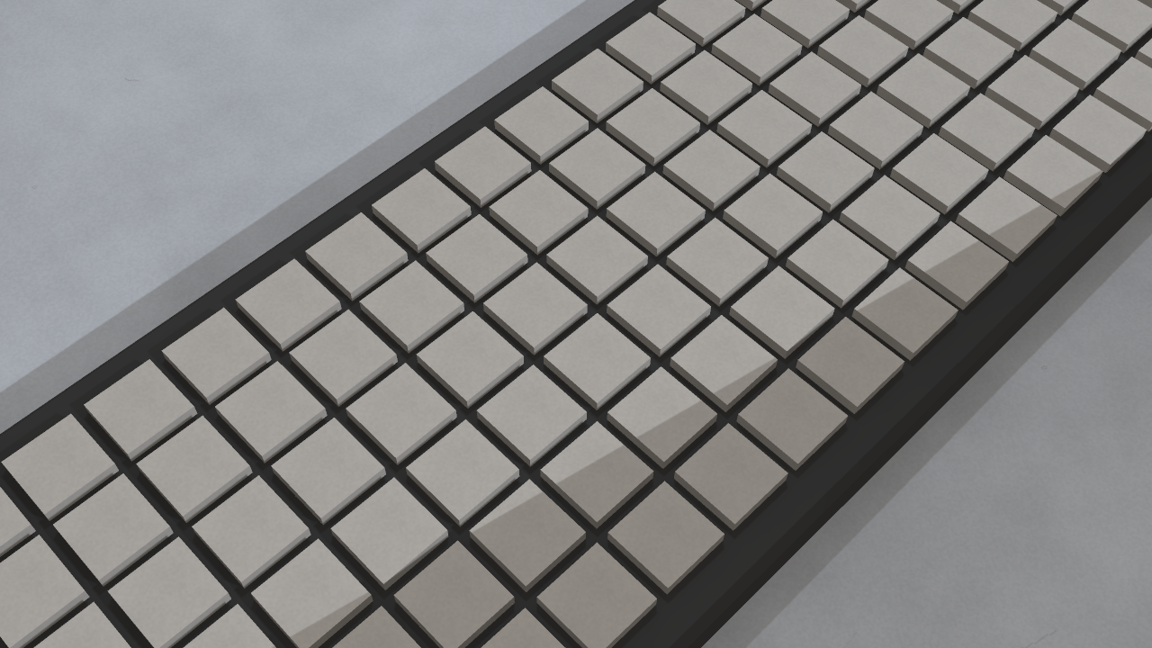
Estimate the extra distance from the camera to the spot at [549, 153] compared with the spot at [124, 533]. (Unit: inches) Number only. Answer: 2.3
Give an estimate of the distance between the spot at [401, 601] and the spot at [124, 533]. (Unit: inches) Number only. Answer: 2.2
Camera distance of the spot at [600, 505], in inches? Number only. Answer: 10.0
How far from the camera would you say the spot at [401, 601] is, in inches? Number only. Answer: 9.6
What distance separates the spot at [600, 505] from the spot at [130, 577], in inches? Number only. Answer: 3.6
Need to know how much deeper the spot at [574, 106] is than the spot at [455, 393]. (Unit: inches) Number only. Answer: 1.9
